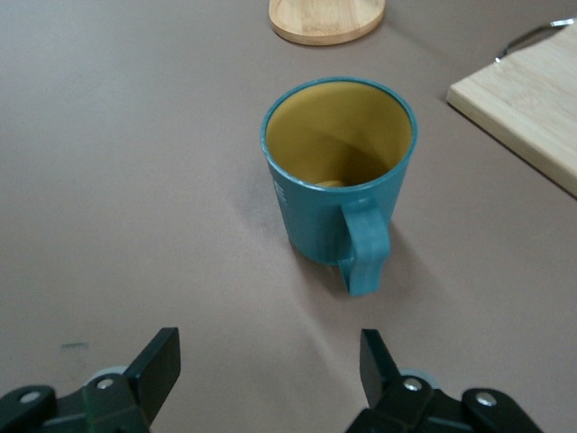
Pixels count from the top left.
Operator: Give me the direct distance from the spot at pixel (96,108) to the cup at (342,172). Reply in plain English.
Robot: approx 28.1cm
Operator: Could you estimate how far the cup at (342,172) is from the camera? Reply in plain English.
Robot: 27.4cm.
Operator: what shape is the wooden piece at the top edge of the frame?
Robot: round, flat disc
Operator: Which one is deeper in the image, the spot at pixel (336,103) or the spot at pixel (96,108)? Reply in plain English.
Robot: It's the spot at pixel (96,108).
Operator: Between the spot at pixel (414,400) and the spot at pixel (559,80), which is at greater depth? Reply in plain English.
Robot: The spot at pixel (559,80) is the farther one.
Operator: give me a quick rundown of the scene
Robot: A blue mug with a yellow inside stands upright on a plain greyish-brown surface. Behind it are a round wooden piece and a pale wooden board with a metal handle, both cut off by the frame. Two black gripper fingers show at the bottom edge.
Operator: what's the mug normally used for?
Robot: drinking hot drinks
